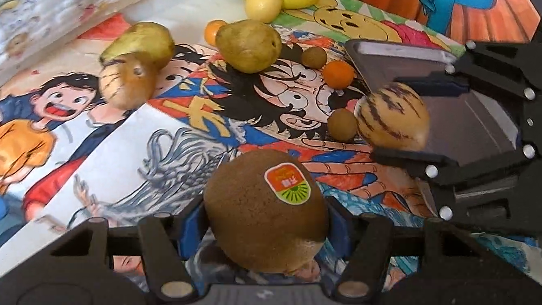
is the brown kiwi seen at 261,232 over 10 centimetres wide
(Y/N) N.
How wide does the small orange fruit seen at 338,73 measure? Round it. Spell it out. Three centimetres.
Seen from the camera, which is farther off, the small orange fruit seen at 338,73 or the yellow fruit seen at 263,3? The yellow fruit.
